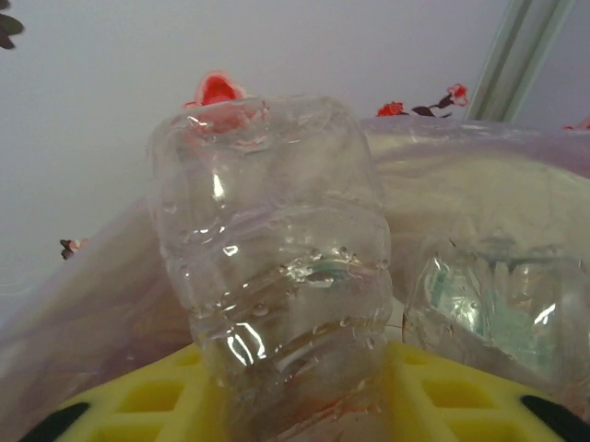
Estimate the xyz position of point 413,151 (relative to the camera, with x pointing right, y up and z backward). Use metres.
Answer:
(0.061, 0.037, -0.190)

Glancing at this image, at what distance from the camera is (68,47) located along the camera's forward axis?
0.260 metres

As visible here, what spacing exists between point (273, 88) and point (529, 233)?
0.758ft

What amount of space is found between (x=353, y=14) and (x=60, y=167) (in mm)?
287

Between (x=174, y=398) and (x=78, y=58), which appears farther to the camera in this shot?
(x=78, y=58)

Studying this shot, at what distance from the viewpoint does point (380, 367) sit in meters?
0.081

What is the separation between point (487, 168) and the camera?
19.0 centimetres

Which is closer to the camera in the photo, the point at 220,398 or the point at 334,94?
the point at 220,398

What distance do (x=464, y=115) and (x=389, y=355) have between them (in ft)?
1.245

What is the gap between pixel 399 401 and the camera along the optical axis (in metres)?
0.068

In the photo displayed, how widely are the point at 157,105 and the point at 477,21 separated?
0.972 ft

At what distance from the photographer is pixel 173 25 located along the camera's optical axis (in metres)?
0.268

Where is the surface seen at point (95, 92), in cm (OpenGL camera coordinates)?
(-16.2, 10.4, -28.5)

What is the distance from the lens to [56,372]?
0.106 metres

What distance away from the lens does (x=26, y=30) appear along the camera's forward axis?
248mm

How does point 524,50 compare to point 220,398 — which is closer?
point 220,398

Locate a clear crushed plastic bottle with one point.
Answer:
[277,249]

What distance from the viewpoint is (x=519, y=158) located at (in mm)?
185

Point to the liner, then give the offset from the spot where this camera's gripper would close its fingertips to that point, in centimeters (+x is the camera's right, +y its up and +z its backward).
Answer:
(479,157), offset (9.4, 7.1, -9.5)
